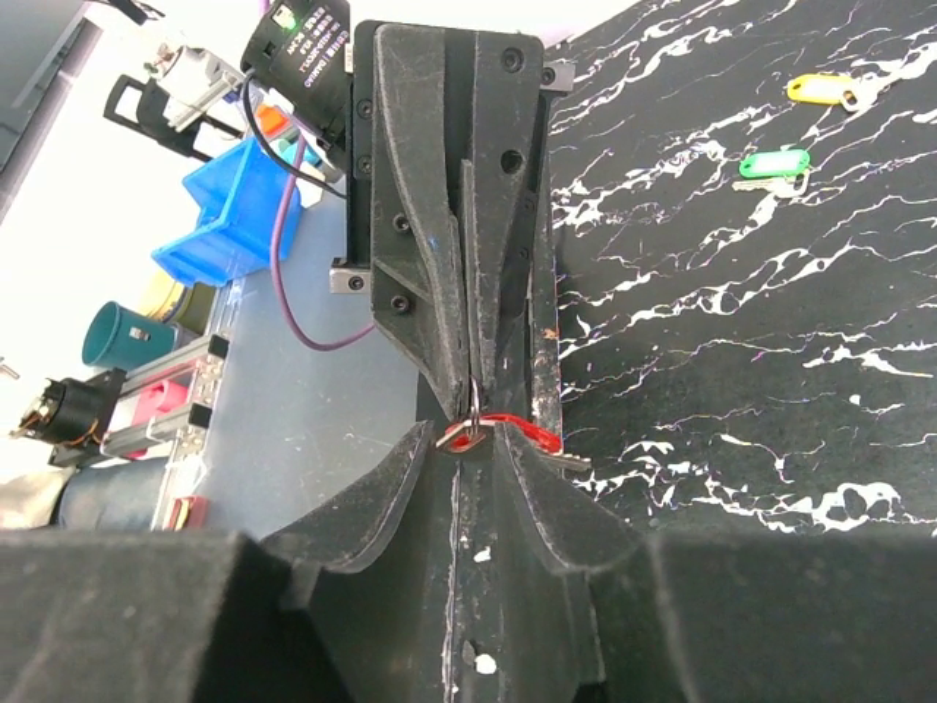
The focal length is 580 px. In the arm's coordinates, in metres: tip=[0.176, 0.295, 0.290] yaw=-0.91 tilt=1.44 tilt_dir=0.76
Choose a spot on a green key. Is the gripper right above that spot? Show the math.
Green key: at (769, 164)
Going straight down, the gripper lands at: (725, 585)
Offset right in the image ≈ 0.100 m
Offset up in the image ≈ 0.290 m
Image right, in the arm's axes = (cos(yaw), sin(yaw)) = (cos(-0.91), sin(-0.91)) = (0.614, -0.790)
Image up, in the arm's axes = (-sin(yaw), cos(yaw)) = (0.790, 0.614)
Move = offset right × image right + offset up × image up = 0.100 × (0.614, -0.790) + 0.290 × (0.790, 0.614) = (0.290, 0.099) m
Goal = tip + move = (0.176, 0.295) + (0.290, 0.099) = (0.466, 0.394) m
Distance to move = √(0.290² + 0.099²) = 0.306 m
Lined up (within 0.02 m)? 0.306 ≥ 0.02, so no
